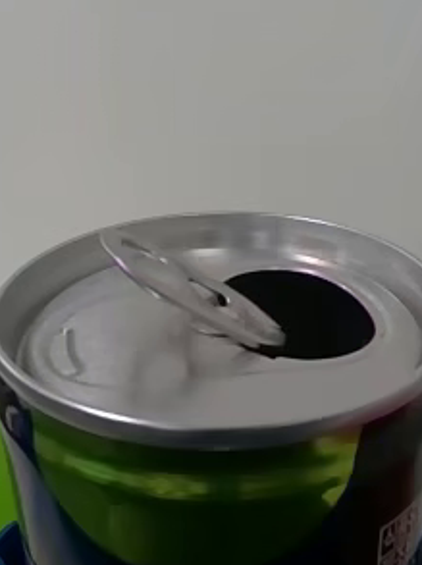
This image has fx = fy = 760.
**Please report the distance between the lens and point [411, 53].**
Approx. 0.27 metres.

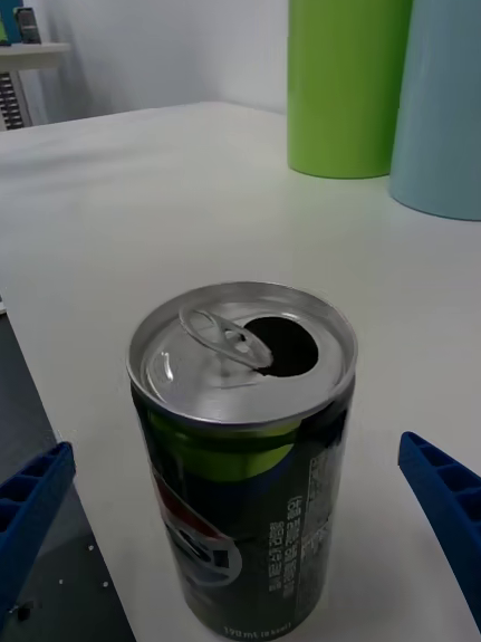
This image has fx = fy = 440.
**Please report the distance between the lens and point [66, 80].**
Approx. 2.04 metres.

